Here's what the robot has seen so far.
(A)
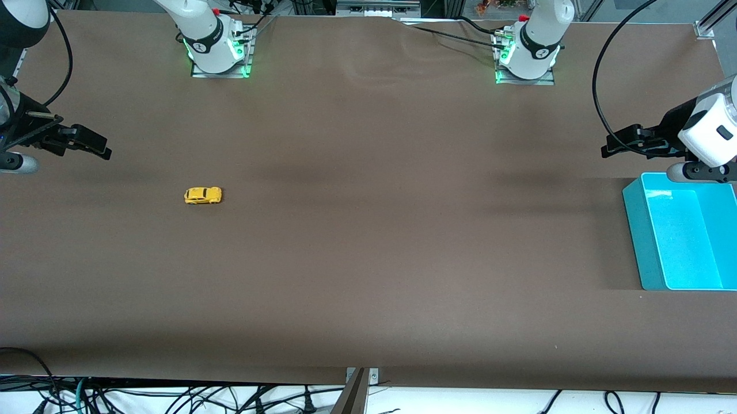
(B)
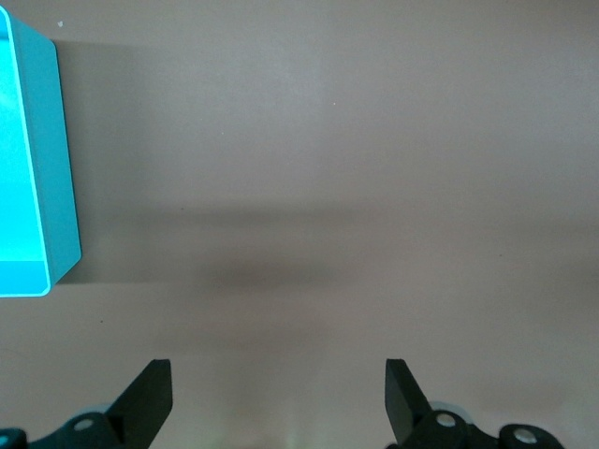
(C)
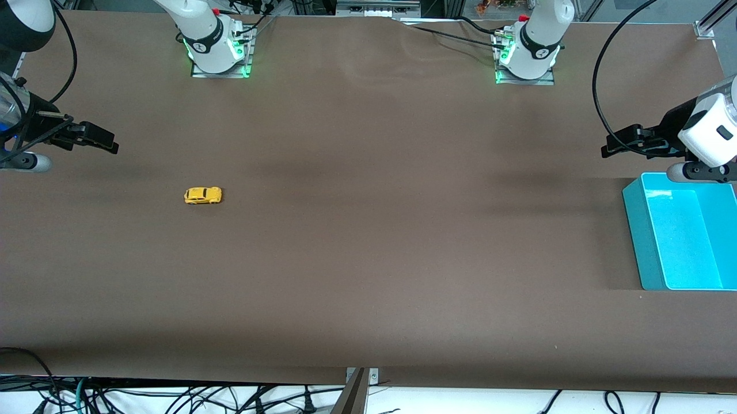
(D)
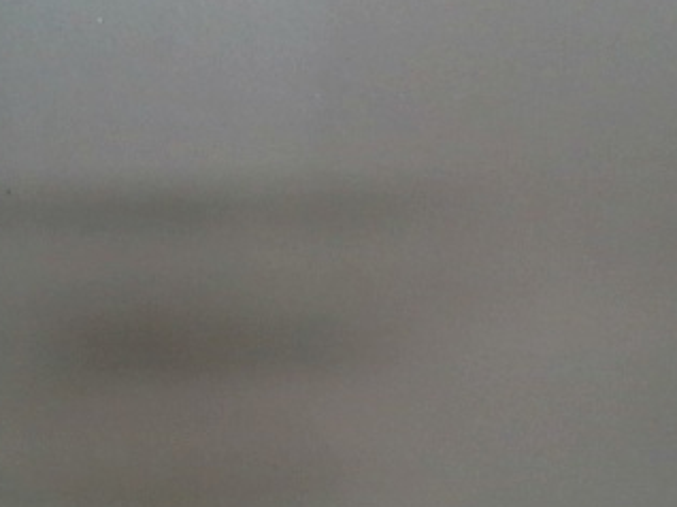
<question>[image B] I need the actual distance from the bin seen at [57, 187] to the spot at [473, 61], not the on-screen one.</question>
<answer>0.595 m</answer>
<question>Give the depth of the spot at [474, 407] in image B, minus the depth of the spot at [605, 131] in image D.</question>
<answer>0.113 m</answer>
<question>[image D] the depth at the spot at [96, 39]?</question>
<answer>0.501 m</answer>
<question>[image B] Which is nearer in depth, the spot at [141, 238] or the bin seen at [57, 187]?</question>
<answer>the bin seen at [57, 187]</answer>
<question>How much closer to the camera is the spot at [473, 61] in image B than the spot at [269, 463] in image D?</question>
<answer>0.085 m</answer>
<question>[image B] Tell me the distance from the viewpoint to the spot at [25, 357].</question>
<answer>0.567 m</answer>
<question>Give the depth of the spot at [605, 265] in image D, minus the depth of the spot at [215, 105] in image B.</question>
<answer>0.105 m</answer>
